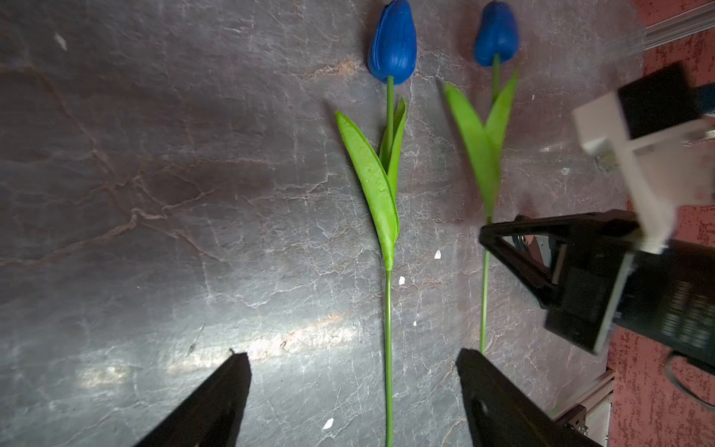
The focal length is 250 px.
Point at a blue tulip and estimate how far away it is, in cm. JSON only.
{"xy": [393, 48], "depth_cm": 16.7}
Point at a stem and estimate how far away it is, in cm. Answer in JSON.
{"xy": [391, 79], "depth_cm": 17.9}
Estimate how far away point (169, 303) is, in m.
0.13
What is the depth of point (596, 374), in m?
0.53
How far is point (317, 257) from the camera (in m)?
0.17
